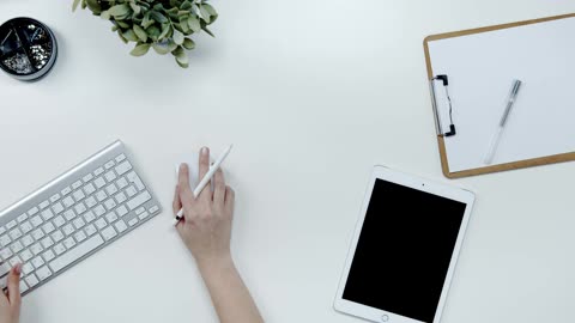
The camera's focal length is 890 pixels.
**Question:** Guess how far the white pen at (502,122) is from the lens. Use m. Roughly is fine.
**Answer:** It's roughly 1.46 m from the lens.

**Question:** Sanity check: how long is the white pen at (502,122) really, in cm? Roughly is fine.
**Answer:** Estimated 15 cm.

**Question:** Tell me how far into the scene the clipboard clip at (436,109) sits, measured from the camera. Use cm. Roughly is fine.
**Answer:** That's 147 cm.

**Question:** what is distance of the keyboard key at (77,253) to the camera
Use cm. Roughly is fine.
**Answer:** The keyboard key at (77,253) sits about 142 cm away.

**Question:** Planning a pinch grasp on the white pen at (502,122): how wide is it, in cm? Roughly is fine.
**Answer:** About 1 cm.

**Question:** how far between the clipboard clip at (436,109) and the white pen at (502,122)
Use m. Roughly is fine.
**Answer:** It comes to 0.11 m.

